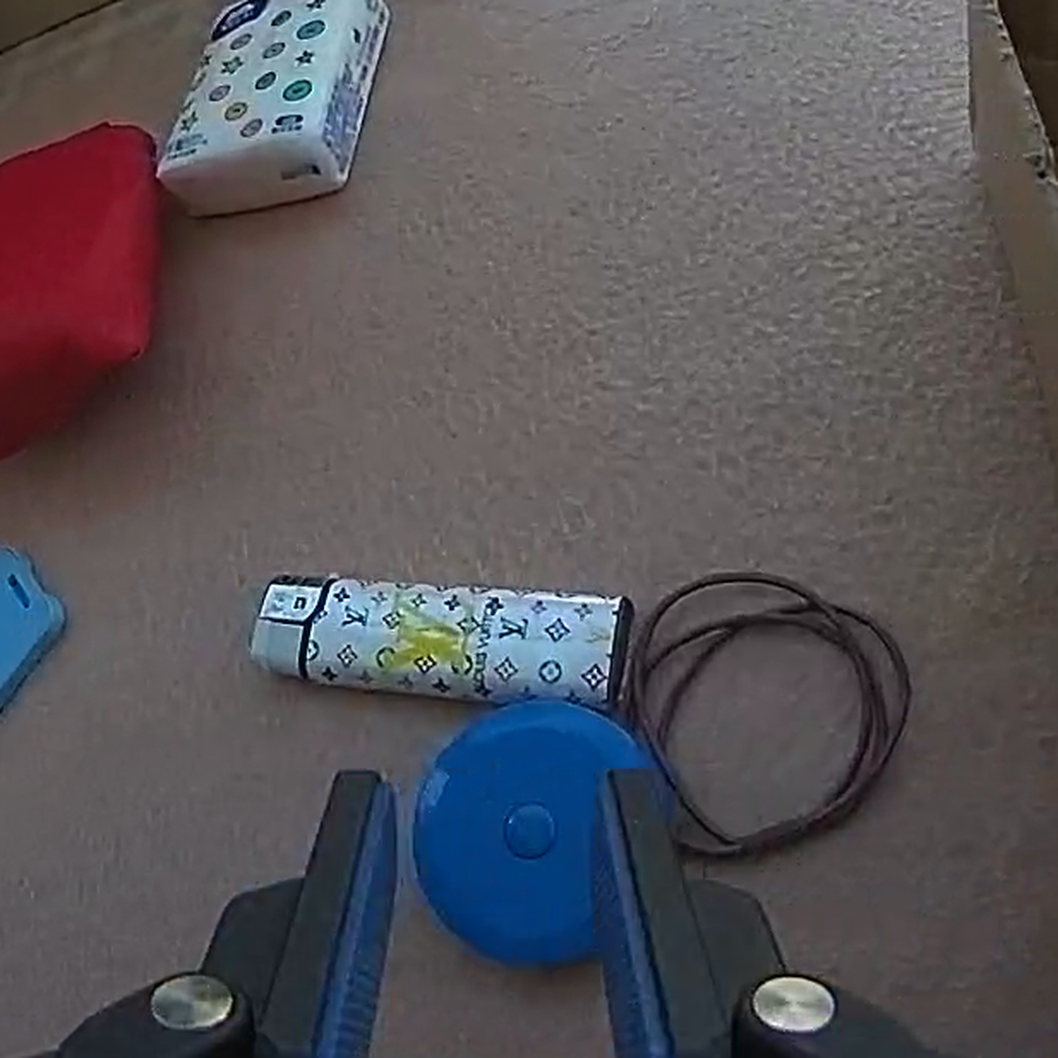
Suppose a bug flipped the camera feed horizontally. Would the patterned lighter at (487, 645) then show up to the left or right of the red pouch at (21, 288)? Left
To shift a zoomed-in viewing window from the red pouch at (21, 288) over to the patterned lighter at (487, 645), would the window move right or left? Right
